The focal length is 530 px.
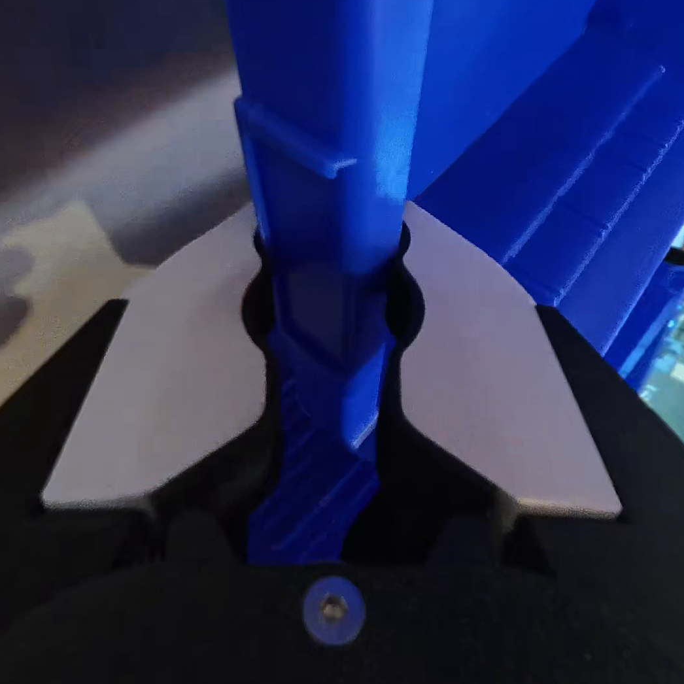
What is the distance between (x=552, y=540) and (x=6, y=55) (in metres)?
0.159

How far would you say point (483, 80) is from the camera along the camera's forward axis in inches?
8.23

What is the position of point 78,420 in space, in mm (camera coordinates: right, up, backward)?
(-36, -9, -75)

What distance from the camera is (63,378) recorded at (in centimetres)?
8.0

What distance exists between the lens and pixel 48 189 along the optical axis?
15.5 centimetres

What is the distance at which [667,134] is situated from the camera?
0.846 feet

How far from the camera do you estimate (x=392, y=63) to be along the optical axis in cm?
6.6

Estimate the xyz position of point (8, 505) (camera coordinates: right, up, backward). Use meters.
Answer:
(-0.039, -0.018, -0.066)

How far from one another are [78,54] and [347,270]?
0.111 meters

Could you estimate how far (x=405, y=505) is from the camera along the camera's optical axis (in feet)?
0.273

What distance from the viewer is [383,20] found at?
0.059 m

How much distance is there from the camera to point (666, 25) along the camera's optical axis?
262mm

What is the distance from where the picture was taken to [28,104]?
136 mm

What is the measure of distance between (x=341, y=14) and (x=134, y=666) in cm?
7.0

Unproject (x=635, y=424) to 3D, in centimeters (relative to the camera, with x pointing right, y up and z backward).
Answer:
(4.1, -1.0, -7.8)
